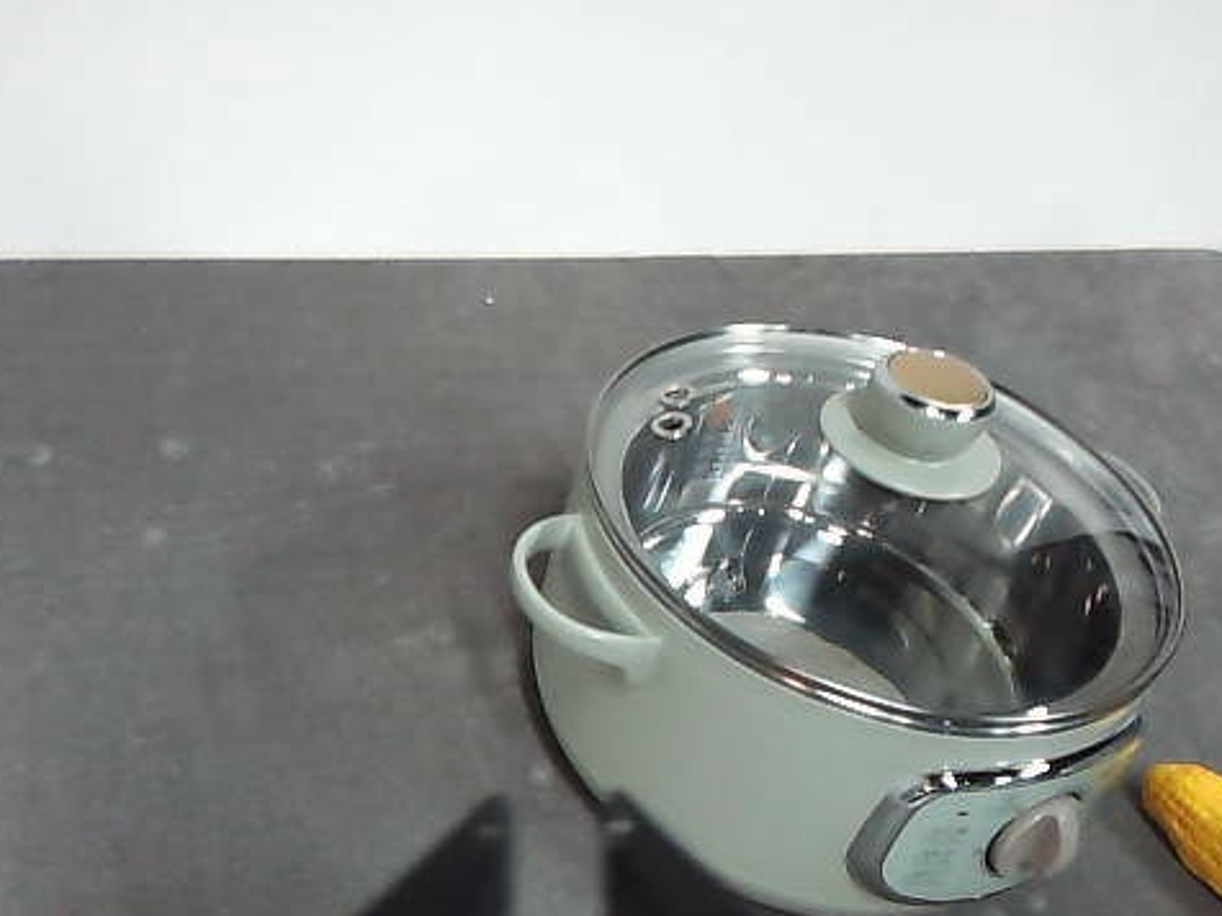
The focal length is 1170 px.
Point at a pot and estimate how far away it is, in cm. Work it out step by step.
Position in the image: (719, 752)
Edge pixels: (584, 458), (1110, 787)
Size in pixels = sqrt((1110 - 584)^2 + (787 - 458)^2) = 620 px
Physical size: about 22.5 cm
Depth = focal length * physical size / size in pixels = 1170 * 22.5 / 620 = 42.5 cm
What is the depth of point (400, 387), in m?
0.695
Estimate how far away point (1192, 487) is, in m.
0.765
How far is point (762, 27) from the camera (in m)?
0.779
